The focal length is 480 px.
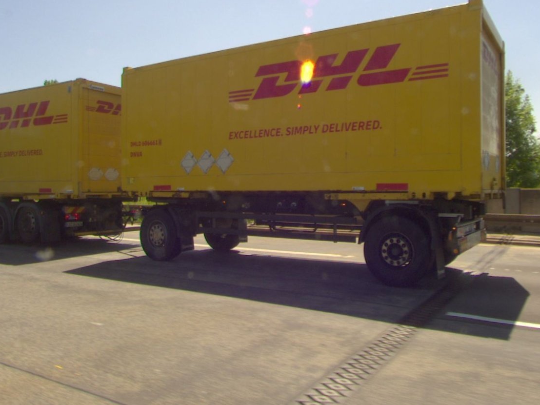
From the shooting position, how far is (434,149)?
6869mm

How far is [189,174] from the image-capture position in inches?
374

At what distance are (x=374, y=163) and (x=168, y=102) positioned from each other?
464 centimetres

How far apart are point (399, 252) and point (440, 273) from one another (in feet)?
4.71

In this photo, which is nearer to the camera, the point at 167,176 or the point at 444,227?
the point at 444,227

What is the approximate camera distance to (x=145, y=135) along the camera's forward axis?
1021 cm

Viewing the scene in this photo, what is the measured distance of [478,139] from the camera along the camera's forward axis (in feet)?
21.4

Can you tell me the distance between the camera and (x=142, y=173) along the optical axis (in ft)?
33.6

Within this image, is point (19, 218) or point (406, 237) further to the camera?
point (19, 218)

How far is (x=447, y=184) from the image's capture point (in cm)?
679

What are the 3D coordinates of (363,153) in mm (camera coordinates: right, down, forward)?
(1467, -734, 7460)

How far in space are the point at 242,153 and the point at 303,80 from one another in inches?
68.0

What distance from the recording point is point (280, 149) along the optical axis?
8.32 metres

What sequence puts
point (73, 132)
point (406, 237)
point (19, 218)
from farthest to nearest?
point (19, 218) > point (73, 132) > point (406, 237)

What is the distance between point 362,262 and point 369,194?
2579 millimetres

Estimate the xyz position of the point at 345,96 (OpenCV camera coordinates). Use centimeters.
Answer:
(121, -163, 761)

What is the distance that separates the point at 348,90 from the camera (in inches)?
298

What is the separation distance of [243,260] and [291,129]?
3.15 m

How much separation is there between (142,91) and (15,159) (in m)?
4.87

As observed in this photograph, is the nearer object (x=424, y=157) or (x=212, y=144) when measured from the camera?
(x=424, y=157)

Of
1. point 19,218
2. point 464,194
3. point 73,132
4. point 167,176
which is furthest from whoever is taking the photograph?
point 19,218

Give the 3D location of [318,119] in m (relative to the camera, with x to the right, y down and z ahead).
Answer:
(0.81, -1.32, 7.87)

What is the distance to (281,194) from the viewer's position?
30.8ft
